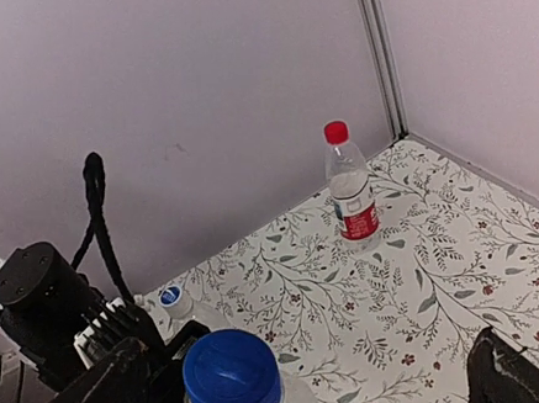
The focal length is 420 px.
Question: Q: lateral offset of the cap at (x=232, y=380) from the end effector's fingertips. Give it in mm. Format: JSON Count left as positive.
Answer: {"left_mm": 22}

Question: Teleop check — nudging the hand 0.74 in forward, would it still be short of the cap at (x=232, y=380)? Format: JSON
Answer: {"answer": false}

